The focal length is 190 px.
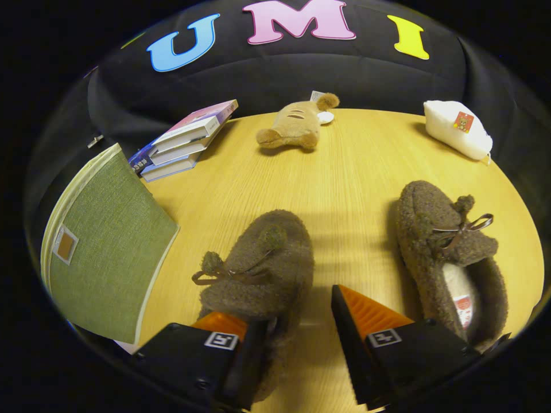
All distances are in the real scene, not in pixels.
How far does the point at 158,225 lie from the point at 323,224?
0.227 m

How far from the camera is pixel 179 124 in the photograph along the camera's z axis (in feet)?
1.337

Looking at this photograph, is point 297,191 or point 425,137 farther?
point 425,137

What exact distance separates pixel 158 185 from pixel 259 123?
0.354m

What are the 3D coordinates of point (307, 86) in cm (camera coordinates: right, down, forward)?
(9.0, -47.7, 51.6)

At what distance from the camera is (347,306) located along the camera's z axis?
0.316ft

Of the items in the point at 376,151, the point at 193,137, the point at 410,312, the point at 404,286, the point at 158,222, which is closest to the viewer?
the point at 410,312

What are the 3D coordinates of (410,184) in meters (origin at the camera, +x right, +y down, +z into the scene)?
(0.149, -0.031, 0.170)

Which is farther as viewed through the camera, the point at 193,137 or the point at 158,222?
the point at 193,137

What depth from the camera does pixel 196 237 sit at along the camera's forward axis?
0.808ft

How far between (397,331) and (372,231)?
0.153 meters

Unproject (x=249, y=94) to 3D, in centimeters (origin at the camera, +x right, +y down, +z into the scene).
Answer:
(-11.1, -46.3, 56.7)

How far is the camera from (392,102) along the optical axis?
1.632 ft

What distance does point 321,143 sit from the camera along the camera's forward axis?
358 millimetres

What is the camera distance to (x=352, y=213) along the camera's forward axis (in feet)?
0.709

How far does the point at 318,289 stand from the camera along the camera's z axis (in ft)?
0.528

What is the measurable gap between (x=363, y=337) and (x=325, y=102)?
491mm

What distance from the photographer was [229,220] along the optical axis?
0.837ft

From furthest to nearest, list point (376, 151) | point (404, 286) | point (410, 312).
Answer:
point (376, 151) → point (404, 286) → point (410, 312)

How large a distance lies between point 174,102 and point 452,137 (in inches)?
36.99

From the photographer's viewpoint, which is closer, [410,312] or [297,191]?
[410,312]

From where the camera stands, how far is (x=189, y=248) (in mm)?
236

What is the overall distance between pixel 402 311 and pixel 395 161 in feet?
0.895
